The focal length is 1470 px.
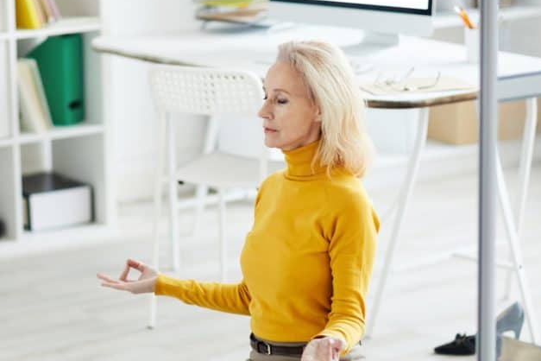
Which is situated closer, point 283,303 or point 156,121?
point 283,303

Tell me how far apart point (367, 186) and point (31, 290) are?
1701 millimetres

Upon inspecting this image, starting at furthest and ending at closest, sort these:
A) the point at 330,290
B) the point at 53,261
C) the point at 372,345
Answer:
the point at 53,261 > the point at 372,345 > the point at 330,290

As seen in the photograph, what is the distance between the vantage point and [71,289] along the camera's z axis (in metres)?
4.48

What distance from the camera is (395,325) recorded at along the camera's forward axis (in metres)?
4.14

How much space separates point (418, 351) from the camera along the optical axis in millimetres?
3920

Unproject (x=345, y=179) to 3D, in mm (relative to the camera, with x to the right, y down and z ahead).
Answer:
(154, -3, 3018)

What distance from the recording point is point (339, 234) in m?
2.95

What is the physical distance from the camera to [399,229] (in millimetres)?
3999

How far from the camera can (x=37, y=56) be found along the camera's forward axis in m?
5.04

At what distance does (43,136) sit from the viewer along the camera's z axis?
16.0 ft

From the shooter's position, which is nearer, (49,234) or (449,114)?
(49,234)

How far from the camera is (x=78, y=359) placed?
3.87 meters

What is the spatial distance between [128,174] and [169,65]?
4.39 ft

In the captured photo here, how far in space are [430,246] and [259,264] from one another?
194 centimetres

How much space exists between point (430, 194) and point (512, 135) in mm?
1526

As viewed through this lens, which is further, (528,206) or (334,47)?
(528,206)

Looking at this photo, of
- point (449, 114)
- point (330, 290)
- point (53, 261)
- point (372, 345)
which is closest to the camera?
point (330, 290)

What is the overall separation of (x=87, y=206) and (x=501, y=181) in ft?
5.84

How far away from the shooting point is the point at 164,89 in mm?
4072

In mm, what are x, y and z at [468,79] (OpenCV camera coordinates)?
(529, -268, 3946)

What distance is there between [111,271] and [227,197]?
2.85 ft

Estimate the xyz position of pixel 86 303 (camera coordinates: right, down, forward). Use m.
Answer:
(-0.55, 0.37, 4.35)
